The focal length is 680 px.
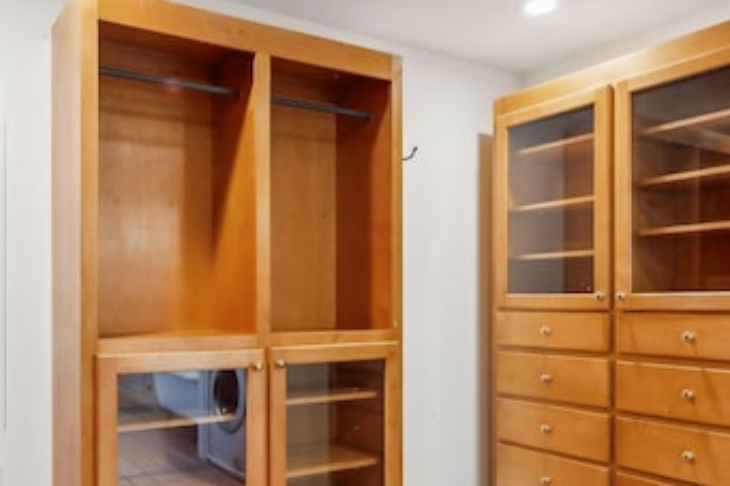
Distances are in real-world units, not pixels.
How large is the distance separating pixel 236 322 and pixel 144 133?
0.76 m

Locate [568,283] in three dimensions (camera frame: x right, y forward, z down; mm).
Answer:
(857, 3017, 183)

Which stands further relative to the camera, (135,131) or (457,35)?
(457,35)

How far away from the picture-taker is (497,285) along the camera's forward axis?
325 cm

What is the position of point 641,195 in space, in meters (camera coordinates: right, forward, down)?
(1.06, 2.82, -0.17)

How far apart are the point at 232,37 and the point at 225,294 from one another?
886 mm

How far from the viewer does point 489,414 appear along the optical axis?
11.5ft

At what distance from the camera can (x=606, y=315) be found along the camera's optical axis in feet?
9.20

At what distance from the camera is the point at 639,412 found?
2.68 meters

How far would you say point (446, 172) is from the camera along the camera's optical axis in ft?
11.3

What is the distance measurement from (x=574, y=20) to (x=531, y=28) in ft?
0.59

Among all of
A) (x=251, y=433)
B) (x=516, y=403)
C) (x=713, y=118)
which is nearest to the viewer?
(x=251, y=433)

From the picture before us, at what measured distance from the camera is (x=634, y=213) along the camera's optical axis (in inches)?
110

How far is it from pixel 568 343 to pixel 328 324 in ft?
3.31

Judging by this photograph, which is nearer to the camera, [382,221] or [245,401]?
[245,401]

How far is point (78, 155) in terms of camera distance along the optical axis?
6.56 feet

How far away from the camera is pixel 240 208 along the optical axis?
7.80 ft

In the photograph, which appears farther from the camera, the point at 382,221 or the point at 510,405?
the point at 510,405

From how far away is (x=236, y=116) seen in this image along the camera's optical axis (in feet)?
7.99

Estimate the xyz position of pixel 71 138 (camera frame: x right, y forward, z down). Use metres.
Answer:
(-0.91, 2.05, -0.32)

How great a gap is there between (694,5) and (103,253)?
8.40 ft

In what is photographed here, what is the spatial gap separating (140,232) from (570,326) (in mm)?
1790

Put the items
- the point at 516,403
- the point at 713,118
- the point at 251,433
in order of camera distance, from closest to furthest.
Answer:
the point at 251,433 < the point at 713,118 < the point at 516,403
